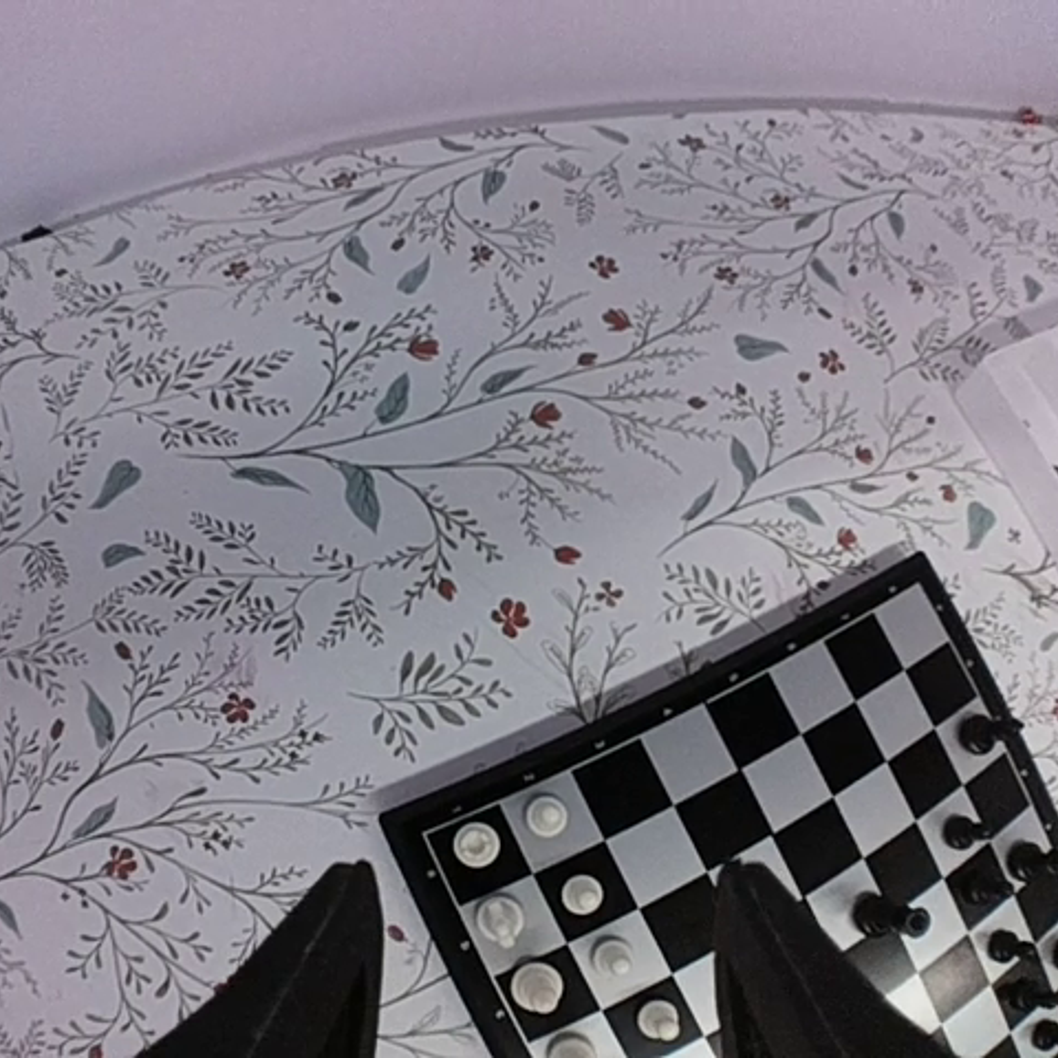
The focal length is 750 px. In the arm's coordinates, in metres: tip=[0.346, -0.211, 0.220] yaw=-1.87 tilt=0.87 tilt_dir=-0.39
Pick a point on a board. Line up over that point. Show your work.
Board: pixel (805, 759)
Where the gripper would land: (496, 857)
Error right in the picture ≈ 0.131 m
Error up in the picture ≈ 0.037 m
Picture right, in the arm's axes = (cos(yaw), sin(yaw)) = (cos(-1.87), sin(-1.87)) = (-0.295, -0.956)
Picture up, in the arm's axes = (-sin(yaw), cos(yaw)) = (0.956, -0.295)
Move = error right * picture right + error up * picture up = 0.131 * (-0.295, -0.956) + 0.037 * (0.956, -0.295) = (-0.003, -0.136) m
Goal = tip + move = (0.346, -0.211) + (-0.003, -0.136) = (0.343, -0.347) m
Distance to move = sqrt((-0.003)^2 + (-0.136)^2) = 0.136 m
Lined up already (within 0.02 m)? 0.136 >= 0.02, so no
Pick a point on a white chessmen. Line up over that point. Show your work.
White chessmen: pixel (536, 986)
Where the gripper would land: (496, 857)
Error right in the picture ≈ 0.016 m
Error up in the picture ≈ -0.052 m
Picture right, in the arm's axes = (cos(yaw), sin(yaw)) = (cos(-1.87), sin(-1.87)) = (-0.295, -0.956)
Picture up, in the arm's axes = (-sin(yaw), cos(yaw)) = (0.956, -0.295)
Move = error right * picture right + error up * picture up = 0.016 * (-0.295, -0.956) + (-0.052) * (0.956, -0.295) = (-0.054, 0.000) m
Goal = tip + move = (0.346, -0.211) + (-0.054, 0.000) = (0.292, -0.211) m
Distance to move = sqrt((-0.054)^2 + 0.000^2) = 0.054 m
Lined up already (within 0.02 m)? 0.054 >= 0.02, so no
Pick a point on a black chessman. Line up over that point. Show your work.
Black chessman: pixel (878, 915)
Where the gripper would land: (496, 857)
Error right in the picture ≈ 0.161 m
Error up in the picture ≈ -0.035 m
Picture right, in the arm's axes = (cos(yaw), sin(yaw)) = (cos(-1.87), sin(-1.87)) = (-0.295, -0.956)
Picture up, in the arm's axes = (-sin(yaw), cos(yaw)) = (0.956, -0.295)
Move = error right * picture right + error up * picture up = 0.161 * (-0.295, -0.956) + (-0.035) * (0.956, -0.295) = (-0.081, -0.144) m
Goal = tip + move = (0.346, -0.211) + (-0.081, -0.144) = (0.265, -0.355) m
Distance to move = sqrt((-0.081)^2 + (-0.144)^2) = 0.165 m
Lined up already (within 0.02 m)? 0.165 >= 0.02, so no
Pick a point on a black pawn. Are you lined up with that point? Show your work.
Black pawn: pixel (962, 832)
Where the gripper would land: (496, 857)
Error right in the picture ≈ 0.207 m
Error up in the picture ≈ -0.004 m
Picture right, in the arm's axes = (cos(yaw), sin(yaw)) = (cos(-1.87), sin(-1.87)) = (-0.295, -0.956)
Picture up, in the arm's axes = (-sin(yaw), cos(yaw)) = (0.956, -0.295)
Move = error right * picture right + error up * picture up = 0.207 * (-0.295, -0.956) + (-0.004) * (0.956, -0.295) = (-0.065, -0.197) m
Goal = tip + move = (0.346, -0.211) + (-0.065, -0.197) = (0.281, -0.408) m
Distance to move = sqrt((-0.065)^2 + (-0.197)^2) = 0.207 m
Lined up (within 0.02 m)? 0.207 >= 0.02, so no
